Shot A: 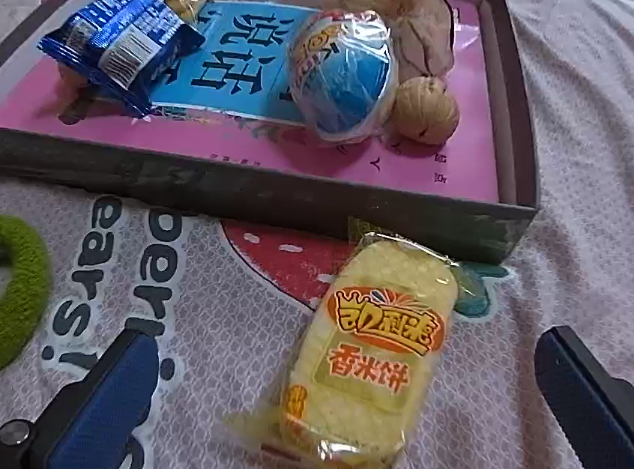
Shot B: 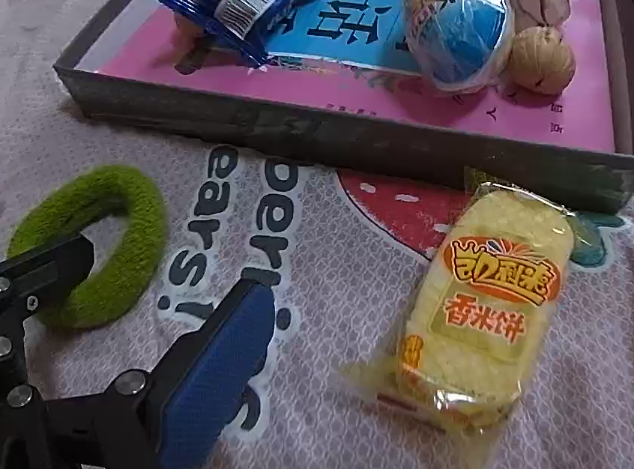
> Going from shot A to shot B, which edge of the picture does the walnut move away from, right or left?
Left
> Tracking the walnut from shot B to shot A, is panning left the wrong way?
No
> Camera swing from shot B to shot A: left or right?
Right
